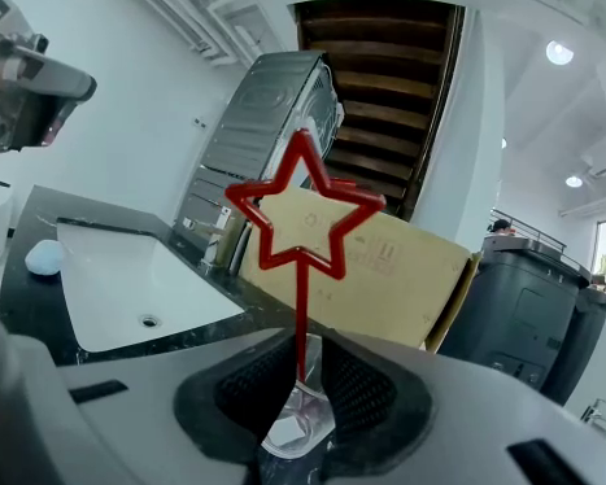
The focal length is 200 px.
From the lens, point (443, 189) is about 887 mm away.
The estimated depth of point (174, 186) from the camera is 2304 mm.
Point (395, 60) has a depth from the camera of 1100 mm.
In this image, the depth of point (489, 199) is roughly 474 mm.
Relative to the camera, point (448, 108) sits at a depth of 1348 mm.
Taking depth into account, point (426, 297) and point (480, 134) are 635 mm apart.
